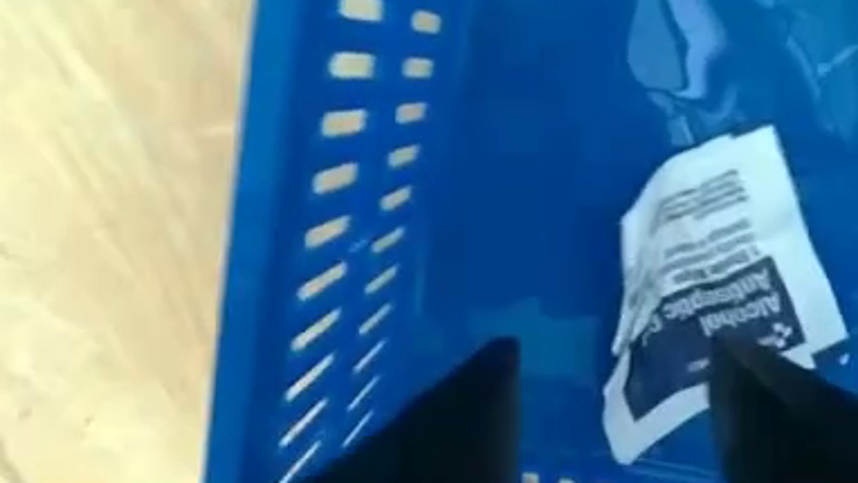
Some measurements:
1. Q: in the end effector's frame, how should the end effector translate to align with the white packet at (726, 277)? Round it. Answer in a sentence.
In the plane at right angles to the fingers, the tool must move to align with the white packet at (726, 277) by 0.02 m right and 0.00 m up.
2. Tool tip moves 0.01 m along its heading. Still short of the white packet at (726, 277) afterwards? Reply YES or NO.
YES
